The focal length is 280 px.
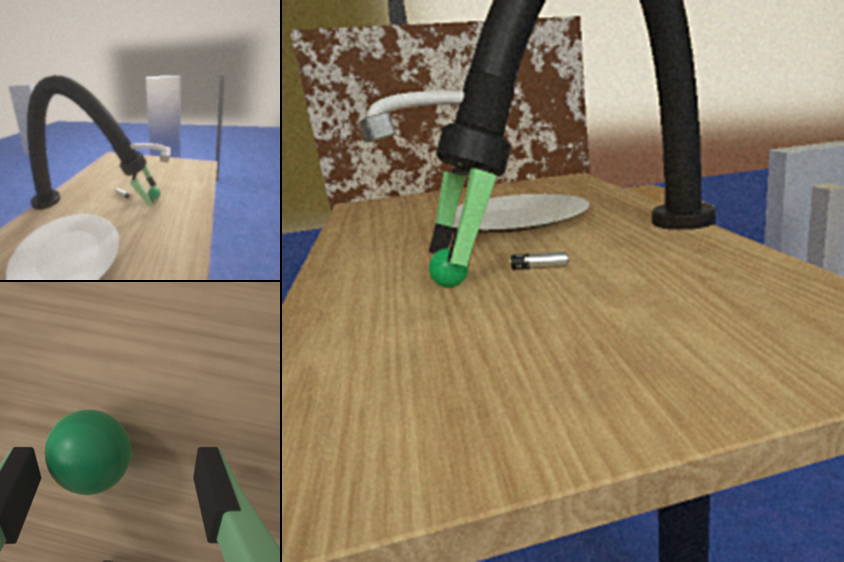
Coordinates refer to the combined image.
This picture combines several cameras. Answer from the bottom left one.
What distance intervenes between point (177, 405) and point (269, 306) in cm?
6.8

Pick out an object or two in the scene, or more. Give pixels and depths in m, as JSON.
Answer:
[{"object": "ball", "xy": [88, 452], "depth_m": 0.123}]

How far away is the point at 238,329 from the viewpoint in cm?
14.7

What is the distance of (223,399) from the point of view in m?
0.153

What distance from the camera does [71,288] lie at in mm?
154

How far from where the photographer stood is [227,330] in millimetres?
148

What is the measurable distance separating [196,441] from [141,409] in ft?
0.116

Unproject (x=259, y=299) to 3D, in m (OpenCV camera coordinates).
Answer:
(0.060, -0.062, 0.143)

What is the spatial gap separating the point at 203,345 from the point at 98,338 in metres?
0.056

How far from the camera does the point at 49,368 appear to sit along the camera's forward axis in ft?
0.531

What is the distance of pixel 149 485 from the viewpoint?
166 millimetres

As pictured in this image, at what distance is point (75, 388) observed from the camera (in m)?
0.162

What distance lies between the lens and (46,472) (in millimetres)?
172

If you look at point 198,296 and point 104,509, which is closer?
point 198,296

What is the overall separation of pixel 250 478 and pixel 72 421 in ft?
0.334

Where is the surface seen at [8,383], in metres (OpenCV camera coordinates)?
(-0.077, -0.023, 0.166)
